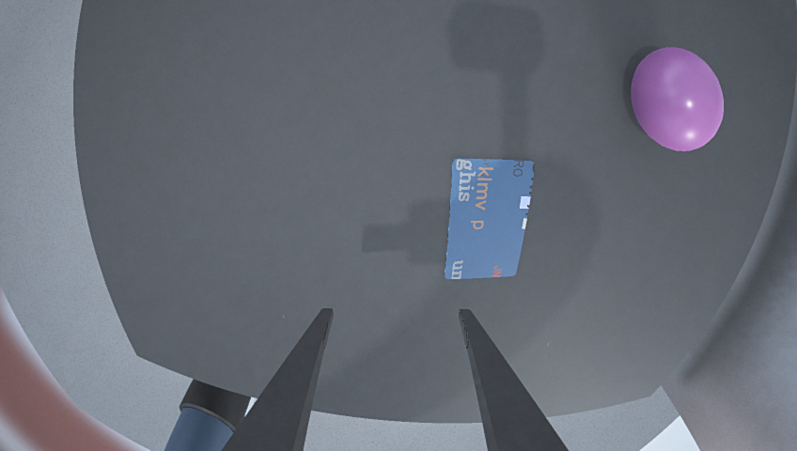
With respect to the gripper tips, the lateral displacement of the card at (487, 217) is 59 mm right.
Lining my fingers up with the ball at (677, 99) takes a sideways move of 151 mm right.
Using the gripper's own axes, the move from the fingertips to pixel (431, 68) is 20 mm right, 118 mm up and 58 mm forward.
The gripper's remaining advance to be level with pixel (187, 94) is 55 mm.
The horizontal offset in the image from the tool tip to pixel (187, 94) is 134 mm left.
